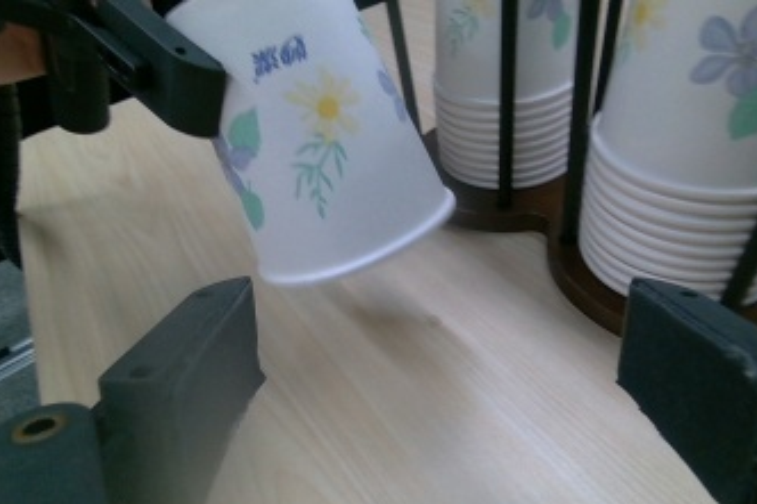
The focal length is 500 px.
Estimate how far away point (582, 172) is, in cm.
18.2
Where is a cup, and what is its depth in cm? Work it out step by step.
Pixel: (331, 174)
Edge pixels: (219, 154), (395, 90)
Size in pixels = √((395 − 219)² + (154 − 90)²) = 187 px
Actual size ≈ 5.5 cm
Depth = focal length × actual size ÷ size in pixels = 500 × 5.5 ÷ 187 = 14.7 cm
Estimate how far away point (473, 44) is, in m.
0.202
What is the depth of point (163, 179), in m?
0.328
